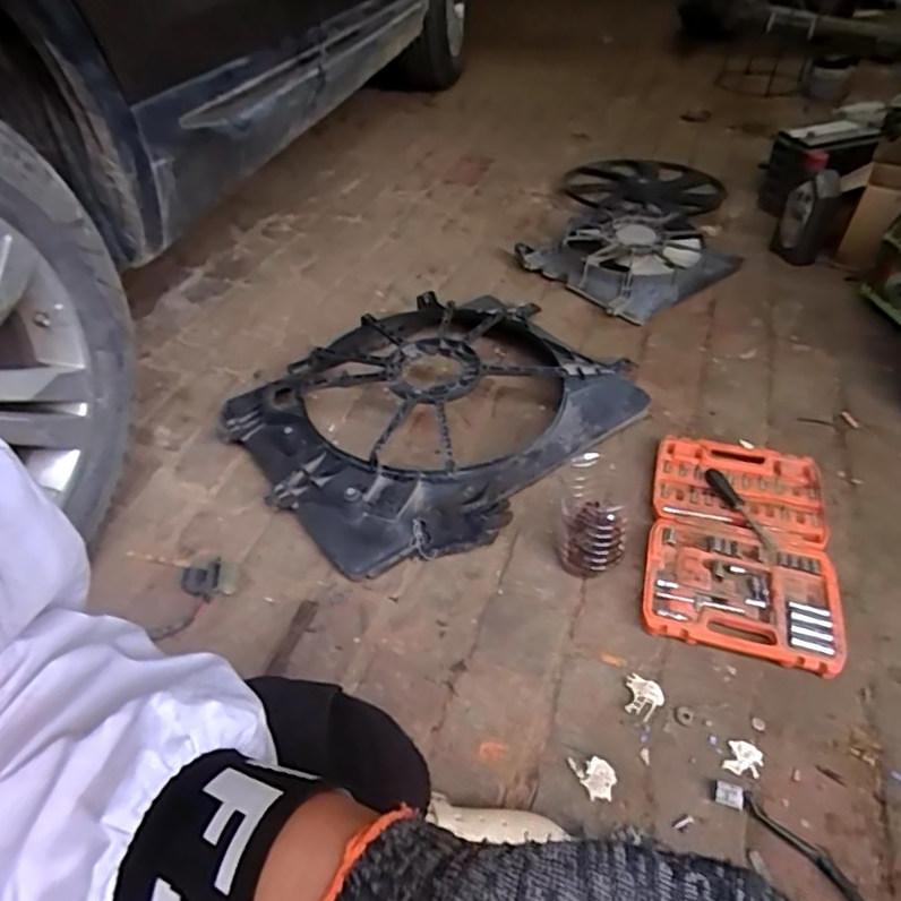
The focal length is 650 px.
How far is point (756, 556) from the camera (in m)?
0.950
